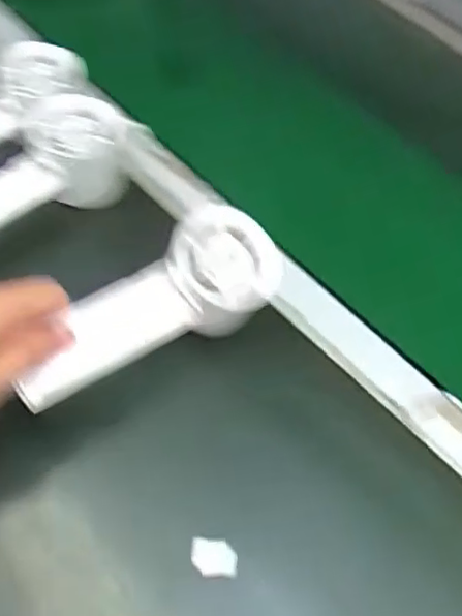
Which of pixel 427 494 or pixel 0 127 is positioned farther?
pixel 0 127

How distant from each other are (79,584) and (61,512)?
5.1 cm

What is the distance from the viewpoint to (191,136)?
0.857 m

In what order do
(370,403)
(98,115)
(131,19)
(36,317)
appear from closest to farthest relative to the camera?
(36,317) → (370,403) → (98,115) → (131,19)

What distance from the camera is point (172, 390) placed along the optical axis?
1.382 feet

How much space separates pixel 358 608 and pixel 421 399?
14.6 centimetres

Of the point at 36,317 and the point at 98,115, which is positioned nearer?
the point at 36,317

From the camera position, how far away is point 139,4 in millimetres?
660

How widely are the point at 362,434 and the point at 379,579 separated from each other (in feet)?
0.333

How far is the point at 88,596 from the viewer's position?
445 millimetres

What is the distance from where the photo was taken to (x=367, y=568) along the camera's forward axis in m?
0.442

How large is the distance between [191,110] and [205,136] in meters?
0.053

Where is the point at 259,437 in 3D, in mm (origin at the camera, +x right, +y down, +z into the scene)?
(19, 84, 431)

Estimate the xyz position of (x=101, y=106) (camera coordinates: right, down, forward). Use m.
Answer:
(-0.091, -0.141, 0.461)

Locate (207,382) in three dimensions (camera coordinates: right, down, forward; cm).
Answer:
(-1.5, 4.7, 42.0)

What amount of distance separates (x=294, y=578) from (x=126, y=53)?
1.783ft

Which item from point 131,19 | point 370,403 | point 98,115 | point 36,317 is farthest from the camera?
point 131,19

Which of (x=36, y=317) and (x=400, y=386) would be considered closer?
(x=36, y=317)

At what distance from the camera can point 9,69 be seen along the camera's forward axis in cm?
48.7

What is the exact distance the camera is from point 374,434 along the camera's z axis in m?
0.420

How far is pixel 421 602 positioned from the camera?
17.16 inches

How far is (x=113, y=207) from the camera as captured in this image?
479 mm

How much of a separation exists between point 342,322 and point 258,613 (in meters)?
0.203
